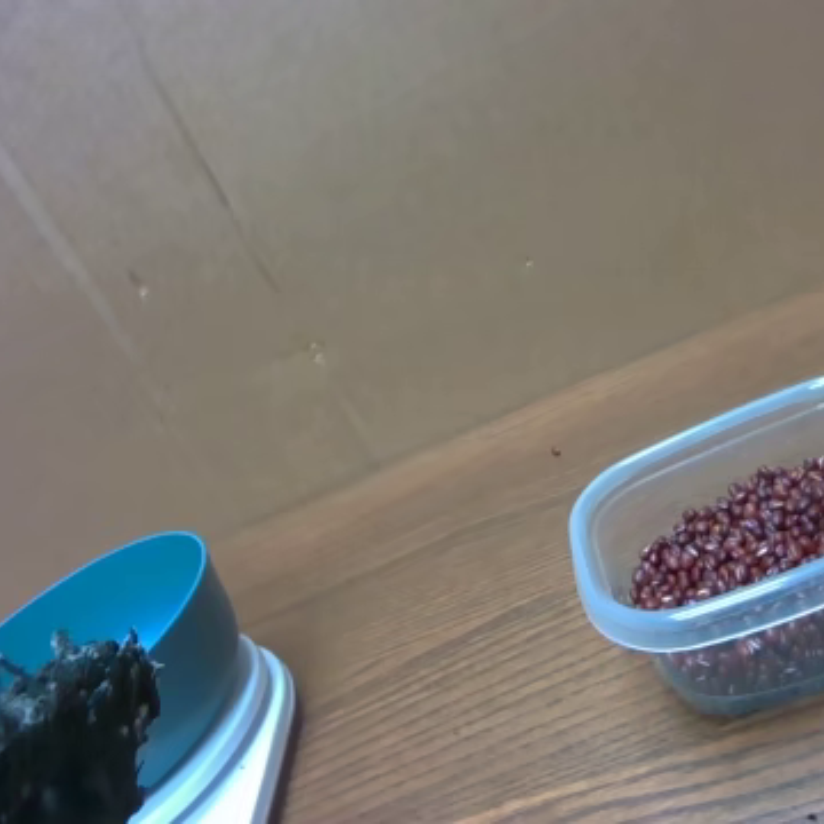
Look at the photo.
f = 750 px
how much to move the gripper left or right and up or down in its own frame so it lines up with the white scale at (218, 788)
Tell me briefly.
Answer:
Go 14.2 centimeters left and 23.4 centimeters down.
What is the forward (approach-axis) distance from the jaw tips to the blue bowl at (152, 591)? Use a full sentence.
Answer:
Counting only the direction the gripper points, the blue bowl at (152, 591) is ahead of the jaw tips by 27.6 centimeters.
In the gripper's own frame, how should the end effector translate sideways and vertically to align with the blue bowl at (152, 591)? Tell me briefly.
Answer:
The gripper should go 21.7 centimeters left and 20.6 centimeters down.
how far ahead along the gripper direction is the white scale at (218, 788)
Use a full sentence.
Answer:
The along-axis distance from the fingertips to the white scale at (218, 788) works out to 16.7 centimeters.
